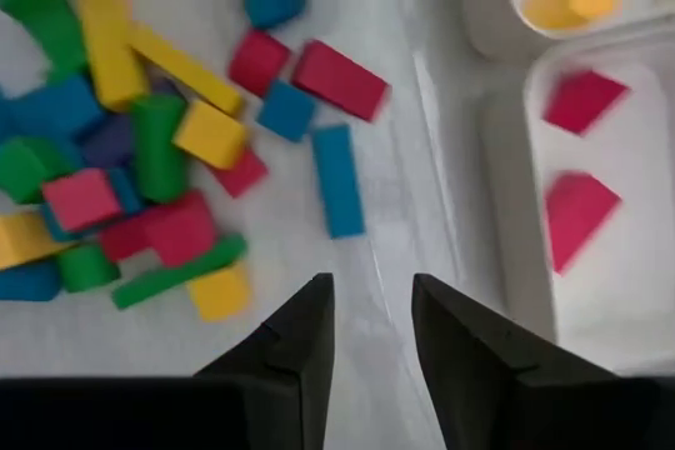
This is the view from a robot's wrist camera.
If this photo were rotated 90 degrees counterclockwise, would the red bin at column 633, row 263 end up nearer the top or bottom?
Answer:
Top.
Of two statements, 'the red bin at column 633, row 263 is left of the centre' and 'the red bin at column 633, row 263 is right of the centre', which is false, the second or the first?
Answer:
The first.
